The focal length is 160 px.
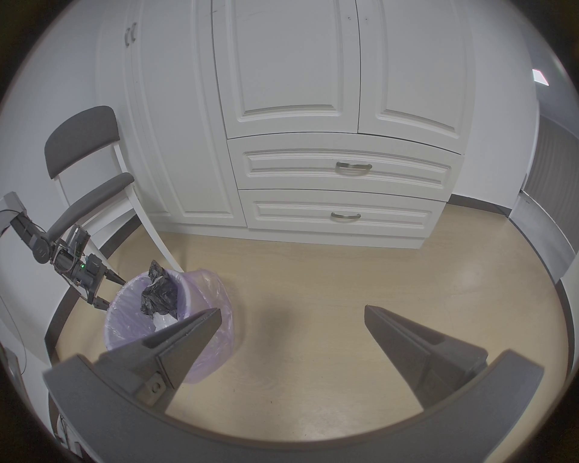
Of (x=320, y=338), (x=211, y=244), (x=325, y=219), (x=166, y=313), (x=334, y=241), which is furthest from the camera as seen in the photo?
(x=211, y=244)

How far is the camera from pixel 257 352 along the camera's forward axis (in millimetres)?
363

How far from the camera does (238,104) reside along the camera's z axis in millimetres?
367

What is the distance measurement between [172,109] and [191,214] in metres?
0.462

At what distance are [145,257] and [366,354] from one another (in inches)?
42.27

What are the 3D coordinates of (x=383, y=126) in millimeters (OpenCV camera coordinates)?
(263, -294, 347)

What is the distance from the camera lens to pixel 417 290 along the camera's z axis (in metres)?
0.456

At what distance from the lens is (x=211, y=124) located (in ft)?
1.344

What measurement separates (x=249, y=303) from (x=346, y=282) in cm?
34.5

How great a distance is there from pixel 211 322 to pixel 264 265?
0.547m

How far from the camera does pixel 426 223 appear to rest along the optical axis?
50.4 cm

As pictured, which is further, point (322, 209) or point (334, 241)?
point (334, 241)

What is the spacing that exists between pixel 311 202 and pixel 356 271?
12.17 inches

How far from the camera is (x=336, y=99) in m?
0.329

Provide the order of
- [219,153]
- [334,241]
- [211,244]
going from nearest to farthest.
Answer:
[219,153]
[334,241]
[211,244]

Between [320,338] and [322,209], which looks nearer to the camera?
[320,338]

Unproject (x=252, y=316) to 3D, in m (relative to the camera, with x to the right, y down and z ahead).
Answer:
(-0.116, 0.268, 0.450)

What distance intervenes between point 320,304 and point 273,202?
390mm

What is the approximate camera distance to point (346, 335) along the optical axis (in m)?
0.384

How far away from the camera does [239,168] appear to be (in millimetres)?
501

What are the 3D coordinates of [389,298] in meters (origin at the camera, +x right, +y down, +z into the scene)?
(0.340, 0.229, 0.453)

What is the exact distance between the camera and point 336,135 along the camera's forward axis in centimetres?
39.2

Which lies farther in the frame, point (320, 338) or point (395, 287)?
point (395, 287)
